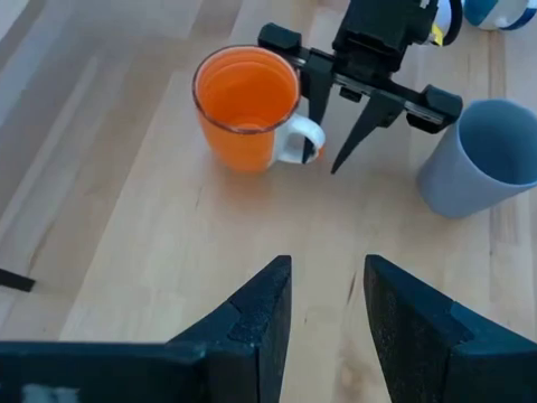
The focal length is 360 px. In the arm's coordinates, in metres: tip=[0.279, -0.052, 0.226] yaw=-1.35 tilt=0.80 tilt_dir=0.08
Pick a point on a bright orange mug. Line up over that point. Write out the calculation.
Bright orange mug: at (246, 82)
Spot straight below the gripper: (269, 340)
Gap right in the picture: about -0.032 m
Gap up in the picture: about 0.208 m
Picture right, in the arm's axes = (cos(yaw), sin(yaw)) = (cos(-1.35), sin(-1.35)) = (0.219, -0.976)
Picture up, in the arm's axes = (-sin(yaw), cos(yaw)) = (0.976, 0.219)
Move = gap right * picture right + gap up * picture up = -0.032 * (0.219, -0.976) + 0.208 * (0.976, 0.219) = (0.196, 0.077) m
Goal = tip + move = (0.279, -0.052) + (0.196, 0.077) = (0.475, 0.025) m
Length of the move = sqrt(0.196^2 + 0.077^2) = 0.211 m
Already lined up (within 0.02 m)? 0.211 >= 0.02, so no
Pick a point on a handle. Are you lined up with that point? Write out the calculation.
Handle: at (301, 127)
Spot straight below the gripper: (269, 340)
Gap right in the picture: about 0.016 m
Gap up in the picture: about 0.163 m
Picture right, in the arm's axes = (cos(yaw), sin(yaw)) = (cos(-1.35), sin(-1.35)) = (0.219, -0.976)
Picture up, in the arm's axes = (-sin(yaw), cos(yaw)) = (0.976, 0.219)
Move = gap right * picture right + gap up * picture up = 0.016 * (0.219, -0.976) + 0.163 * (0.976, 0.219) = (0.163, 0.020) m
Goal = tip + move = (0.279, -0.052) + (0.163, 0.020) = (0.442, -0.032) m
Length of the move = sqrt(0.163^2 + 0.020^2) = 0.164 m
Lined up (within 0.02 m)? 0.164 >= 0.02, so no
